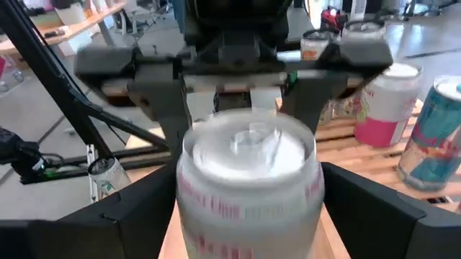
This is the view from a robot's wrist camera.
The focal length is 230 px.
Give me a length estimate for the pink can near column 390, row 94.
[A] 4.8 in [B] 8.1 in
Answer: [A] 4.8 in
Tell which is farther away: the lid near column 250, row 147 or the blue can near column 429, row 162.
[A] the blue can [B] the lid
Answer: [A] the blue can
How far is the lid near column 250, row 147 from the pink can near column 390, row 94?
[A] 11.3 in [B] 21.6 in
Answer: [A] 11.3 in
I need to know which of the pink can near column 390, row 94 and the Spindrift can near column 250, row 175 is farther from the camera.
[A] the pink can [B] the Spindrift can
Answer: [A] the pink can
